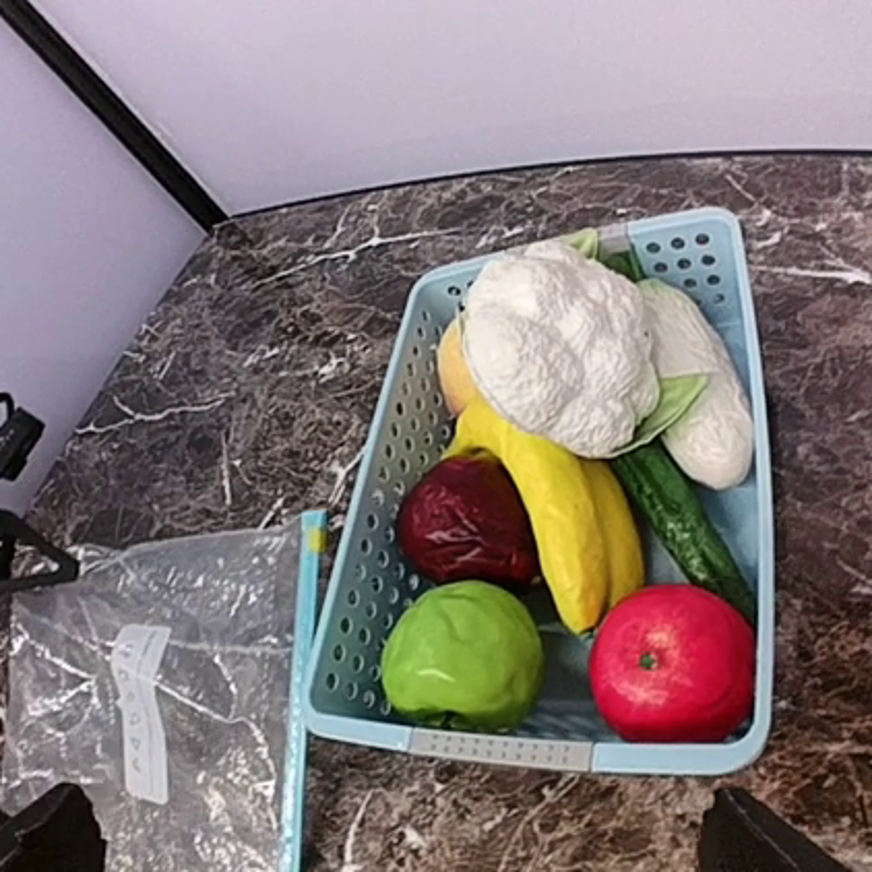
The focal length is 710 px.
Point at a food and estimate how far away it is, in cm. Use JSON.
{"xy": [461, 662], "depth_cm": 30.0}
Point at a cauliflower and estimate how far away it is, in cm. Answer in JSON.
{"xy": [556, 333], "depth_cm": 30.7}
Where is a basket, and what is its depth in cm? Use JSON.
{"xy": [691, 251], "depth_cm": 36.8}
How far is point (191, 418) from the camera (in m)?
0.672
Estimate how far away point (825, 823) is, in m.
0.245
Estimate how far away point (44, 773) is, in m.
0.441
